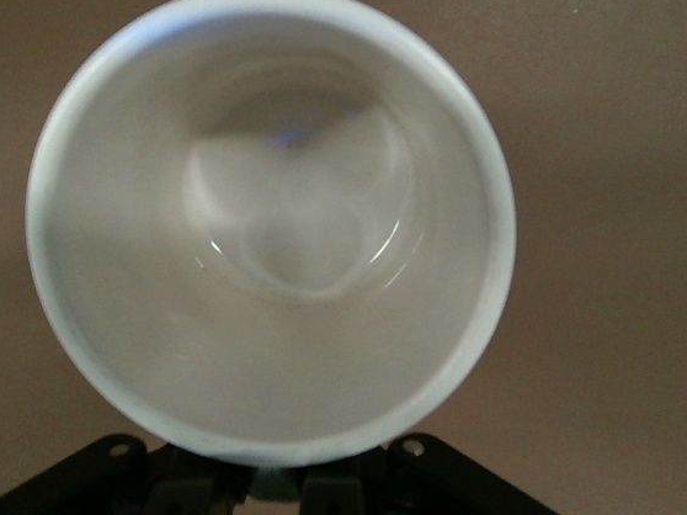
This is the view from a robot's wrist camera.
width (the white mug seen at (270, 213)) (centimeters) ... 11.0
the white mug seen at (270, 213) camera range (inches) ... 7.2
